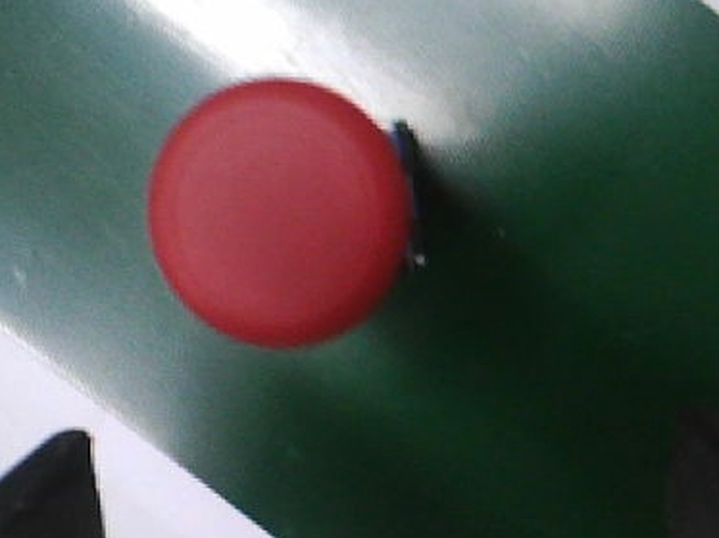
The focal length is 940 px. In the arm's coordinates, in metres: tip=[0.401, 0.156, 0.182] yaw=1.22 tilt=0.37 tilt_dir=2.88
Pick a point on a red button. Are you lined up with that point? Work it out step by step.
Red button: pixel (277, 198)
Going straight down, the gripper lands at: (411, 387)
Error right in the image ≈ -0.012 m
Error up in the image ≈ 0.036 m
Image right, in the arm's axes = (cos(yaw), sin(yaw)) = (cos(1.22), sin(1.22)) = (0.344, 0.939)
Image up, in the arm's axes = (-sin(yaw), cos(yaw)) = (-0.939, 0.344)
Move = error right · image right + error up · image up = -0.012 · (0.344, 0.939) + 0.036 · (-0.939, 0.344) = (-0.038, 0.001) m
Goal = tip + move = (0.401, 0.156) + (-0.038, 0.001) = (0.363, 0.157) m
Distance to move = √((-0.038)² + 0.001²) = 0.038 m
Lined up (within 0.02 m)? 0.038 ≥ 0.02, so no
